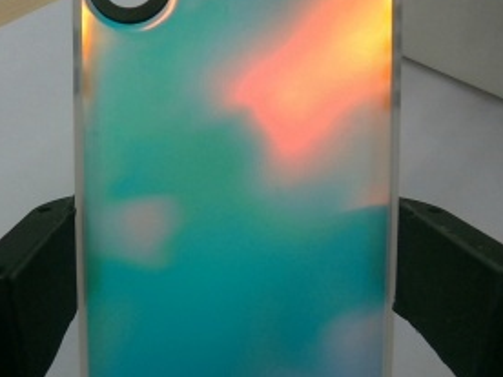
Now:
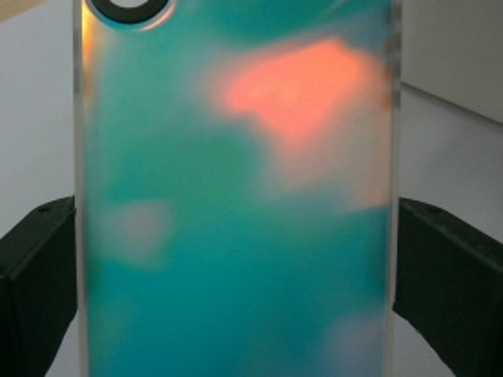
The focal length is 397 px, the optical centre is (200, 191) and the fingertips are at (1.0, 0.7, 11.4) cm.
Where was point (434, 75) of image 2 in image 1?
[473, 65]
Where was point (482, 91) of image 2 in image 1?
out of view
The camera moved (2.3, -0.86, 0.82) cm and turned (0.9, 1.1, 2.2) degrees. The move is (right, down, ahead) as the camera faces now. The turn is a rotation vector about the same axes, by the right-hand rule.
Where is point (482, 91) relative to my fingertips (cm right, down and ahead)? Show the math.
Same point in image 1: out of view, so can't triangulate
Depth by eye ~ 23.1 cm
Right of the camera ~ 16.6 cm
Down from the camera ~ -5.9 cm
Offset = (right, down, depth) - fingertips = (16.6, -5.9, 23.1) - (1.0, 0.7, 11.4) = (15.6, -6.6, 11.7) cm
Is that point where the fingertips would close? no
